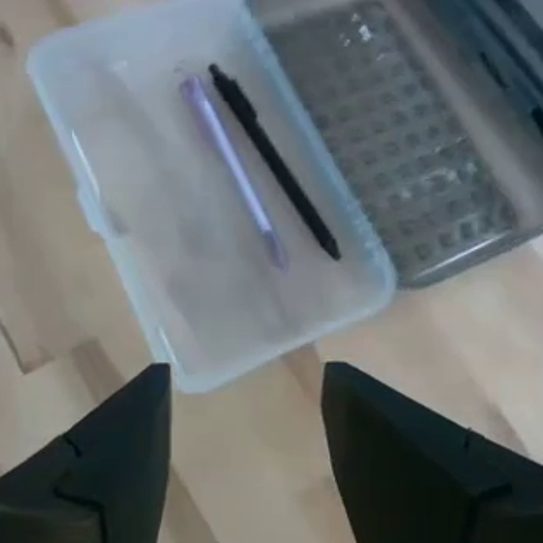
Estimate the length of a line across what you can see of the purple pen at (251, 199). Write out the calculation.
Physical span ~ 13.6 cm
Edges: (187, 80), (288, 266)
Apparent span = sqrt((288 - 187)**2 + (266 - 80)**2) = 212 px
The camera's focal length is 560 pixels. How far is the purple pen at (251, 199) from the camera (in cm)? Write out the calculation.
Depth = focal length * physical span / apparent span = 560 * 13.6 / 212 = 35.9 cm
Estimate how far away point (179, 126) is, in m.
0.345
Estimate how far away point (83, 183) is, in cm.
32.8
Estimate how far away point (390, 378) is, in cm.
31.8
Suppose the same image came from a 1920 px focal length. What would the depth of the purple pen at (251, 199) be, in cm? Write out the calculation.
Depth = focal length * physical span / apparent span = 1920 * 13.6 / 212 = 123.2 cm
